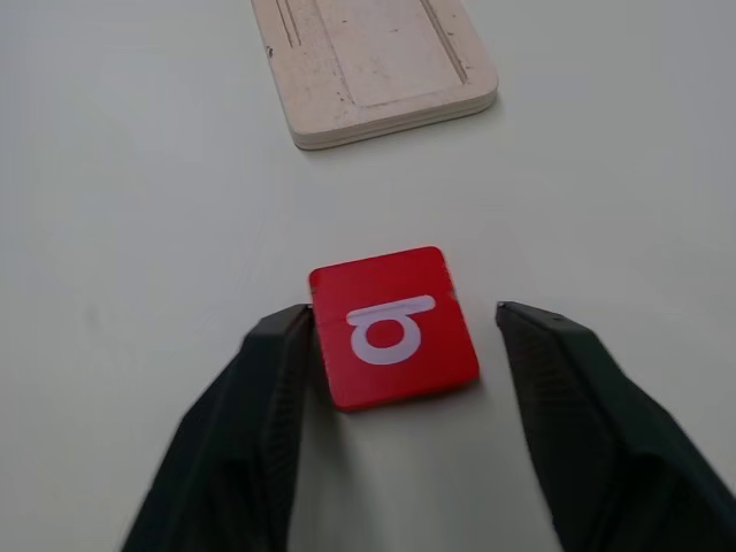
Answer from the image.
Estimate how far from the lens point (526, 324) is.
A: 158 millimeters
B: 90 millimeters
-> B
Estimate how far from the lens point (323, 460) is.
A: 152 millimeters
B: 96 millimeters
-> B
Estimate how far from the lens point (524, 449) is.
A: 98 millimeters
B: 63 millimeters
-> A
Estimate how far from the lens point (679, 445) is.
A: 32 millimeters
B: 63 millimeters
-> B
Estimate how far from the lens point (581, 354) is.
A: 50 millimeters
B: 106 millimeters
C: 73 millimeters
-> C
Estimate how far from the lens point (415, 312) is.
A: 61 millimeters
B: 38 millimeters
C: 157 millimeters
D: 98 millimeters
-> D
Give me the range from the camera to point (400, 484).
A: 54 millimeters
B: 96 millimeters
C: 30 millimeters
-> B
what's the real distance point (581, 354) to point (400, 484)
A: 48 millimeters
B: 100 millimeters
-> A
